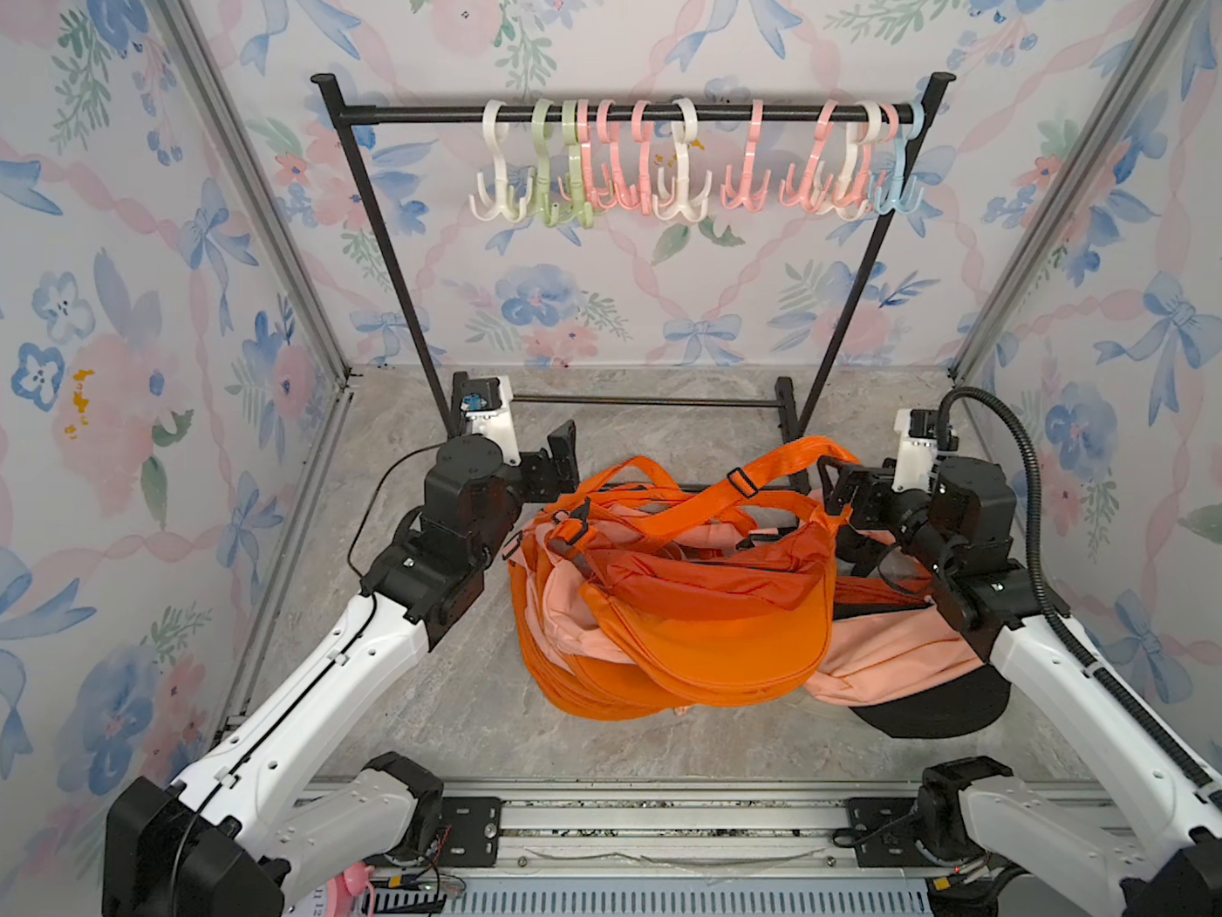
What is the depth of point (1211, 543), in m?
0.74
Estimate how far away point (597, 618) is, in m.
0.75
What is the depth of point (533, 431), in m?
1.15
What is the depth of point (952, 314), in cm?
118.3
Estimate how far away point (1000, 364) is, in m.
1.17
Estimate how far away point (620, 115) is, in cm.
66.6
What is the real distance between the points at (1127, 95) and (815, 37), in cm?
41.2
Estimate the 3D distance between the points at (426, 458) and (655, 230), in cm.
53.7
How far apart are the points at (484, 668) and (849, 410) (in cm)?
76.5
